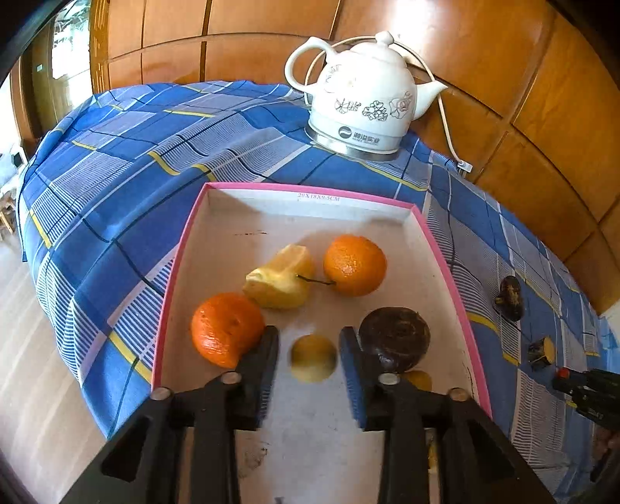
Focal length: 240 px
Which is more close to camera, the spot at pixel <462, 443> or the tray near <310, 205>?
spot at pixel <462, 443>
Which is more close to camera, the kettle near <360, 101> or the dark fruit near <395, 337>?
dark fruit
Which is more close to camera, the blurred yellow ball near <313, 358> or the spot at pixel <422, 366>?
blurred yellow ball near <313, 358>
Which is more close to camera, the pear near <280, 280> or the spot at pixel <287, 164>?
pear near <280, 280>
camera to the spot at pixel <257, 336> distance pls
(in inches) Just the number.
4.3
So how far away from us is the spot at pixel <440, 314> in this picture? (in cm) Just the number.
16.0
